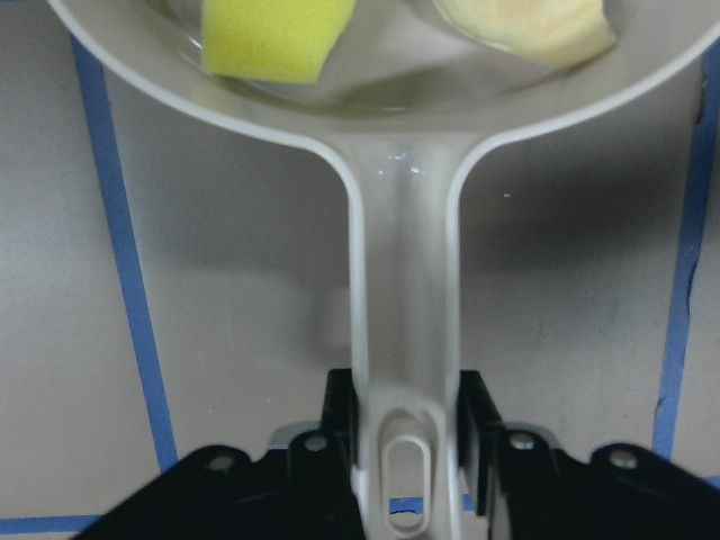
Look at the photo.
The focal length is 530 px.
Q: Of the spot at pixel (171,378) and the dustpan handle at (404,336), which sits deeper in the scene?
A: the spot at pixel (171,378)
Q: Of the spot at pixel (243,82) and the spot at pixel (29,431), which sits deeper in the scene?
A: the spot at pixel (29,431)
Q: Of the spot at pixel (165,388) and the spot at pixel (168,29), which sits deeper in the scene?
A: the spot at pixel (165,388)
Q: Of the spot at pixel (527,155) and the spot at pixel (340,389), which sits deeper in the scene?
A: the spot at pixel (527,155)
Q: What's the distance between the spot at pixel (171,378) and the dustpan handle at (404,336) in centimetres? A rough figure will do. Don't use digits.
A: thirteen centimetres
